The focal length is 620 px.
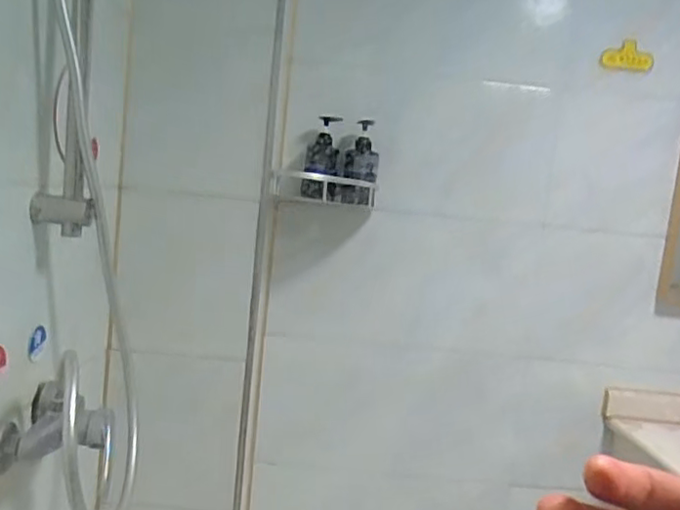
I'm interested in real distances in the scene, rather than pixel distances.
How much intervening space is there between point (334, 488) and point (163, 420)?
1.541ft

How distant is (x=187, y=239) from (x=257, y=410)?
0.418m

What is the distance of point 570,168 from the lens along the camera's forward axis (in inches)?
54.42

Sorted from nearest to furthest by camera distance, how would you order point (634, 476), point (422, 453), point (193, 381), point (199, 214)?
point (634, 476) < point (193, 381) < point (199, 214) < point (422, 453)

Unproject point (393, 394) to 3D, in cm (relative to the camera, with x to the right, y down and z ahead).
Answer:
(12.5, 32.7, 145.2)

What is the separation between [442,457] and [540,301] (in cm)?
43.6

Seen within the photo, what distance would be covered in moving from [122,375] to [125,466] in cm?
13.8

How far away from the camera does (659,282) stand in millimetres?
1431

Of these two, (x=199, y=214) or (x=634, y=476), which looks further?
(x=199, y=214)

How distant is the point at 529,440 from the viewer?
1466 mm

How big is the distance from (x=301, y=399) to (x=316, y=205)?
0.462 meters

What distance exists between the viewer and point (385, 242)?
4.601 feet

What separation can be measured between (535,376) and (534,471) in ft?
0.750

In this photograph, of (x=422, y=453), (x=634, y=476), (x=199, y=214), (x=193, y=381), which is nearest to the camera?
(x=634, y=476)

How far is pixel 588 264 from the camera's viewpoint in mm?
1419

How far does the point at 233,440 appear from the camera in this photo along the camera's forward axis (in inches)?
50.04

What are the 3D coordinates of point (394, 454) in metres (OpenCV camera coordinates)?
(0.128, 0.471, 1.459)

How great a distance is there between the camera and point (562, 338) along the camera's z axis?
1.447 m

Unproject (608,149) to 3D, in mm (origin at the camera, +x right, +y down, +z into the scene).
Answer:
(605, -237, 1395)

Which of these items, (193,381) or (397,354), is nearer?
(193,381)

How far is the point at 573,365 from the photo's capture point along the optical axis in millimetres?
1459

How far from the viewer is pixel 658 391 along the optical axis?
145.4cm

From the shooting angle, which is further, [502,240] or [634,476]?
[502,240]
